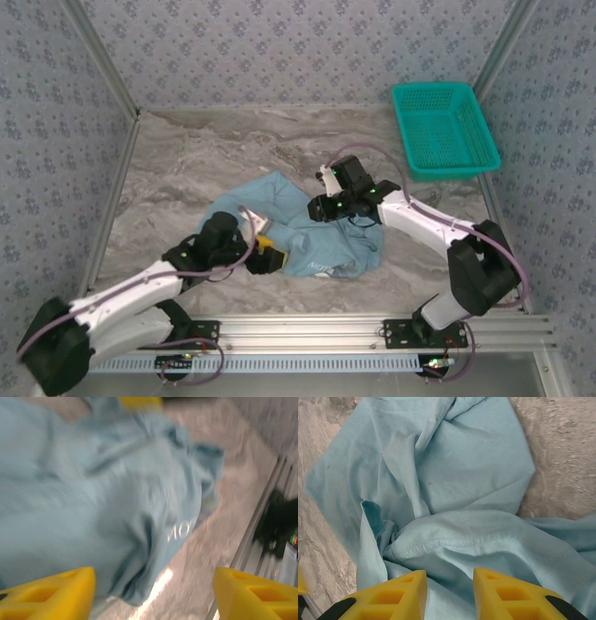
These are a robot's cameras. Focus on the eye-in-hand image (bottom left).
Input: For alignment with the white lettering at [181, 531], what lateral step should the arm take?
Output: 3 cm to the right, approximately.
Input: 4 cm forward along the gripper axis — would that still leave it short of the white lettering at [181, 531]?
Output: Yes.
